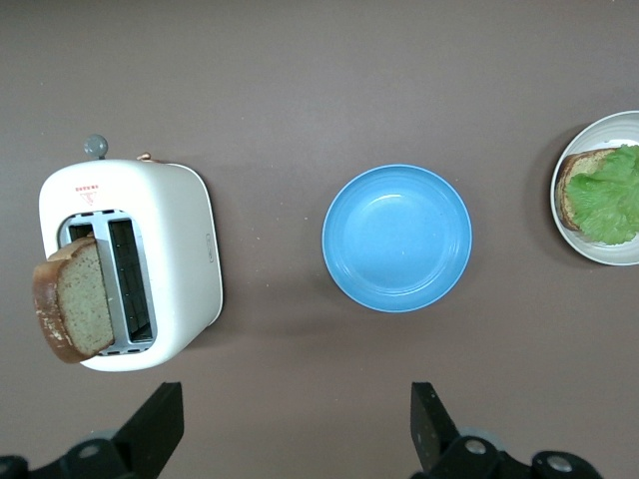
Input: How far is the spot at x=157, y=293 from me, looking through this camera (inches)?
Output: 15.4
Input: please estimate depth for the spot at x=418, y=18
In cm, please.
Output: 50.0
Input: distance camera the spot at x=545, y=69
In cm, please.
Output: 50.4
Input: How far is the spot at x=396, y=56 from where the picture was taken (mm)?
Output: 508
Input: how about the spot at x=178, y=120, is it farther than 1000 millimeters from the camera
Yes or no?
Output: no
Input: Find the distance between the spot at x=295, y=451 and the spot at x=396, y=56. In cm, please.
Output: 58.8
